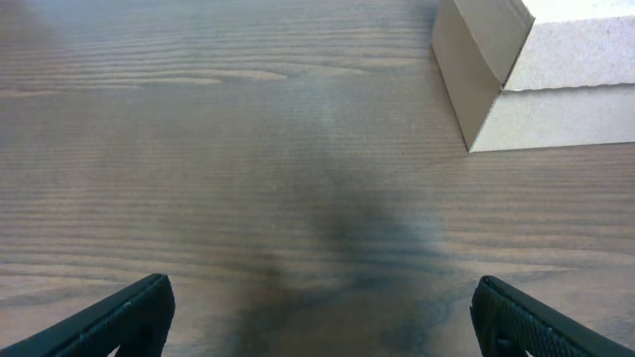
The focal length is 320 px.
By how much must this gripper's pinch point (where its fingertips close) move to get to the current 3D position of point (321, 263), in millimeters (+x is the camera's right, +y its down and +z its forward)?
(2, 17, 99)

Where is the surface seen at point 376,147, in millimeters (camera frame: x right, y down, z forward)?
(42, -24, 239)

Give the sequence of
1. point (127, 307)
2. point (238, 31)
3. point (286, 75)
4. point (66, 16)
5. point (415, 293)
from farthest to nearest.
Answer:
point (66, 16)
point (238, 31)
point (286, 75)
point (415, 293)
point (127, 307)

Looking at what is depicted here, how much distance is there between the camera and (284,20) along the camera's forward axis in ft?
1.112

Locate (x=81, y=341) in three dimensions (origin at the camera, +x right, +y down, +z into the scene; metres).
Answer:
(-0.046, 0.031, 0.062)

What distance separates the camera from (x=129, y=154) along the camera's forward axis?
0.827ft

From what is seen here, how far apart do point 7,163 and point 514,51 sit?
1.204 ft

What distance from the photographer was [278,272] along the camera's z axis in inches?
7.62

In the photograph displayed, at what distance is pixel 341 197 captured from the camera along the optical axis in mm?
218

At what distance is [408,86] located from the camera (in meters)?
0.271

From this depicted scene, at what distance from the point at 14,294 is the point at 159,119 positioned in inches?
5.97

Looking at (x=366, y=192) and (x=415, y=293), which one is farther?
(x=366, y=192)

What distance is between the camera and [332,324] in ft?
0.575

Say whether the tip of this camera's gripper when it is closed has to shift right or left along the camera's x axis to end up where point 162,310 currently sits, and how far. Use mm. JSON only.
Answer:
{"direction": "left", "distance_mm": 44}

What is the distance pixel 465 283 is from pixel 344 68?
0.201 meters

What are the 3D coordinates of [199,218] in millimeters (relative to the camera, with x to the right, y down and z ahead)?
(-81, 27, 217)

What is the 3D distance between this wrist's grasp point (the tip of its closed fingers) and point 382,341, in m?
0.096

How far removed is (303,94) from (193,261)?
0.158 m

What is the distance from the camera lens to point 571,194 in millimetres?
207

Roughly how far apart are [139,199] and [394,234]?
0.178m

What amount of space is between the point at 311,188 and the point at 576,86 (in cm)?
16.8

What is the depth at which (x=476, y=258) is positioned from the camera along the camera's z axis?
0.189 meters

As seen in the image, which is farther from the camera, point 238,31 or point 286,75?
point 238,31

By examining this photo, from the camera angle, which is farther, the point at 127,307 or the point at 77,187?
the point at 77,187

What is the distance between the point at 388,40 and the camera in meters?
0.308

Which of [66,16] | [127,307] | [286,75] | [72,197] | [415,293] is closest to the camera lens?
[127,307]

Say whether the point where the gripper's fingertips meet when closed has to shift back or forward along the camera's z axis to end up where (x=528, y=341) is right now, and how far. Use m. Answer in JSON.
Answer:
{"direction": "back", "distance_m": 0.025}
